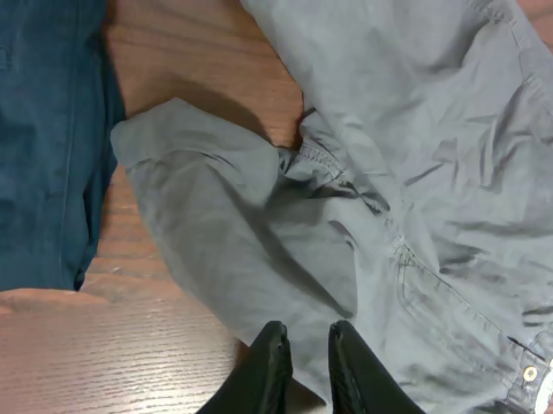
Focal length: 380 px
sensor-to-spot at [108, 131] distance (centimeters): 27
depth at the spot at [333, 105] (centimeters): 31
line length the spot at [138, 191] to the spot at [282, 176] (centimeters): 11
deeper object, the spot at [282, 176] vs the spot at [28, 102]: spot at [282, 176]
